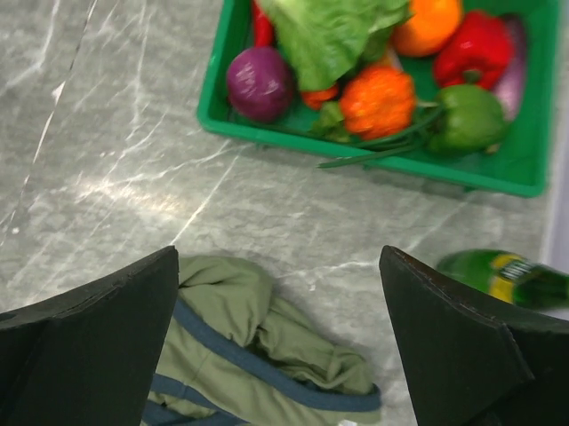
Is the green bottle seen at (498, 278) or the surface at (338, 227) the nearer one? green bottle seen at (498, 278)
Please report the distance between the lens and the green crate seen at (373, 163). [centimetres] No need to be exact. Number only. 36
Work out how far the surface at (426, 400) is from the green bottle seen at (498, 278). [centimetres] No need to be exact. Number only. 24
